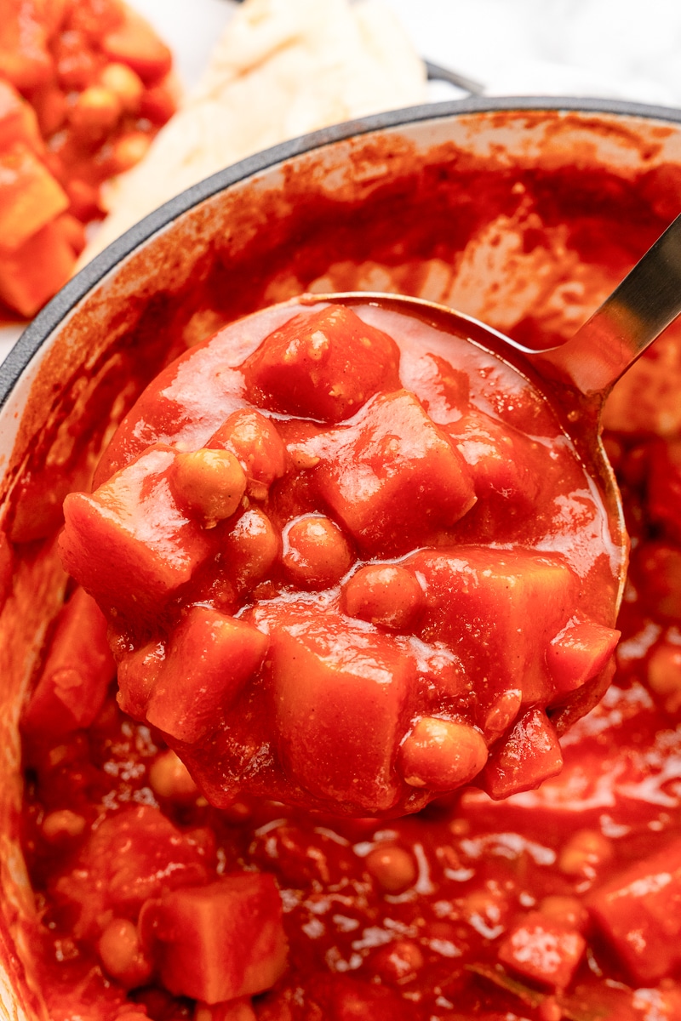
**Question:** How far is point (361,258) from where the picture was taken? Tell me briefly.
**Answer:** 252 millimetres, roughly.

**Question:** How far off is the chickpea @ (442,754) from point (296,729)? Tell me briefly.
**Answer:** 21 millimetres

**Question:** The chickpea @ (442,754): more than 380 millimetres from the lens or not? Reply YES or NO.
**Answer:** NO.

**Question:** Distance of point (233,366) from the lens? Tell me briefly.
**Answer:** Approximately 215 millimetres.

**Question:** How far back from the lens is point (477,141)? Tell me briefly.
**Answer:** That's 234 millimetres.

